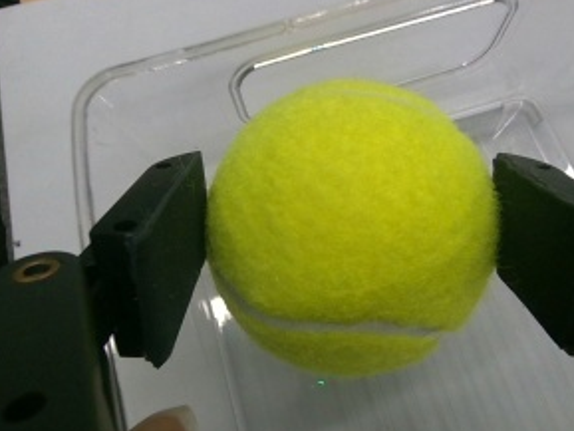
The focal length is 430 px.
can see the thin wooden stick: NO
